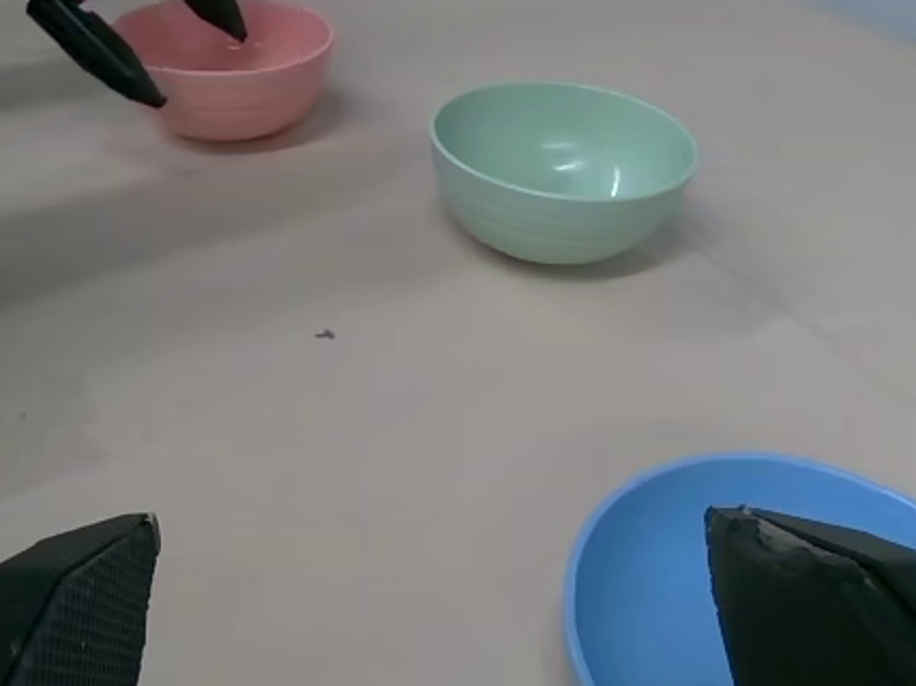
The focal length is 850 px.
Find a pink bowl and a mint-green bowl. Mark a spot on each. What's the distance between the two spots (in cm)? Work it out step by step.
Pink bowl: at (232, 93), depth ≈ 45.9 cm
Mint-green bowl: at (563, 174), depth ≈ 46.1 cm
Offset in the image plane ≈ 18.5 cm
Depth offset = 46.1 - 45.9 = 0.2 cm
Straight-line distance = √(offset in the image plane² + depth offset²) = √(18.5² + 0.2²) = 18.5 cm
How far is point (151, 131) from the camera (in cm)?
50.5
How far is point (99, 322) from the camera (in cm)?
37.8
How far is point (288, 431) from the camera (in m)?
0.33
